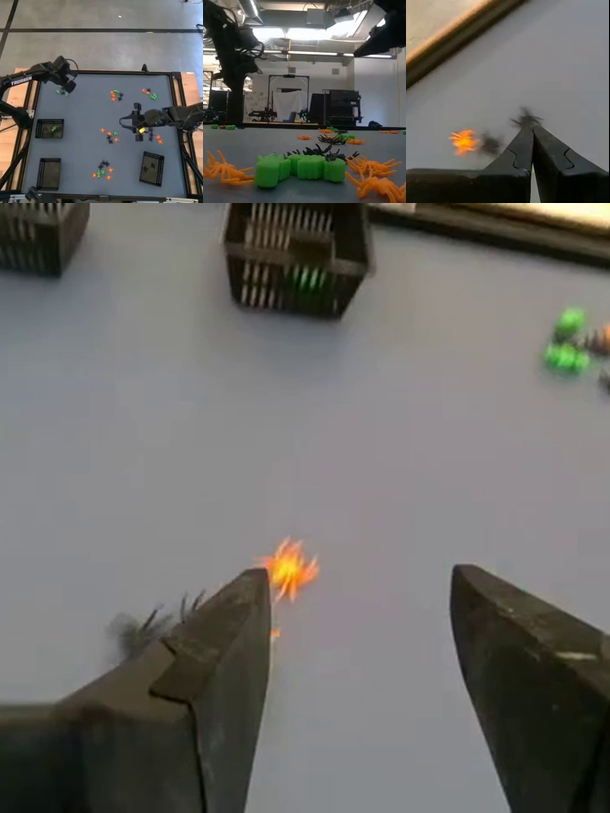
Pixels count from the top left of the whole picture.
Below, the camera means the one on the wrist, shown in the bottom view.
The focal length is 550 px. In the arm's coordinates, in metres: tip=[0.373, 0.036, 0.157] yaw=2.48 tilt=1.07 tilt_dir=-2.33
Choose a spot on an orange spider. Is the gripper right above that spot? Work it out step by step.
Orange spider: pixel (292, 569)
Going straight down, the gripper lands at: (267, 794)
Error right in the picture ≈ 0.008 m
Error up in the picture ≈ 0.107 m
Picture right, in the arm's axes = (cos(yaw), sin(yaw)) = (cos(2.48), sin(2.48)) = (-0.789, 0.614)
Picture up, in the arm's axes = (-sin(yaw), cos(yaw)) = (-0.614, -0.789)
Move = error right * picture right + error up * picture up = 0.008 * (-0.789, 0.614) + 0.107 * (-0.614, -0.789) = (-0.072, -0.080) m
Target = tip + move = (0.373, 0.036) + (-0.072, -0.080) = (0.301, -0.044) m
Length of the move = sqrt((-0.072)^2 + (-0.080)^2) = 0.108 m
Lined up (within 0.02 m)? 0.108 >= 0.02, so no
